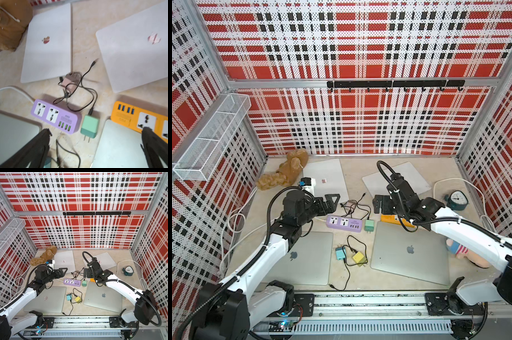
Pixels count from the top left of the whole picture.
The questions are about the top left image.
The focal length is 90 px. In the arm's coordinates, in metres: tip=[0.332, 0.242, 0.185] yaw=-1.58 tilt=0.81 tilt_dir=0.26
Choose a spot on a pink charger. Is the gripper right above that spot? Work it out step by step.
Pink charger: at (70, 81)
Where the gripper would land: (111, 123)
Offset right in the image ≈ -0.119 m
Offset up in the image ≈ 0.111 m
Image right, in the arm's axes = (cos(yaw), sin(yaw)) = (cos(-1.58), sin(-1.58)) = (-0.009, -1.000)
Image up, in the arm's axes = (-sin(yaw), cos(yaw)) = (1.000, -0.009)
Move = offset right × image right + offset up × image up = -0.119 × (-0.009, -1.000) + 0.111 × (1.000, -0.009) = (0.112, 0.118) m
New position = tip + move = (0.332, 0.242) + (0.112, 0.118) = (0.444, 0.360) m
Length of the move = √(0.112² + 0.118²) = 0.163 m
Lined up (within 0.02 m)? 0.163 ≥ 0.02, so no
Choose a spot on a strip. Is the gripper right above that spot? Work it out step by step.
Strip: at (56, 115)
Where the gripper would land: (111, 123)
Offset right in the image ≈ -0.155 m
Offset up in the image ≈ 0.019 m
Image right, in the arm's axes = (cos(yaw), sin(yaw)) = (cos(-1.58), sin(-1.58)) = (-0.009, -1.000)
Image up, in the arm's axes = (-sin(yaw), cos(yaw)) = (1.000, -0.009)
Move = offset right × image right + offset up × image up = -0.155 × (-0.009, -1.000) + 0.019 × (1.000, -0.009) = (0.020, 0.155) m
New position = tip + move = (0.332, 0.242) + (0.020, 0.155) = (0.352, 0.397) m
Length of the move = √(0.020² + 0.155²) = 0.156 m
Lined up (within 0.02 m)? 0.156 ≥ 0.02, so no
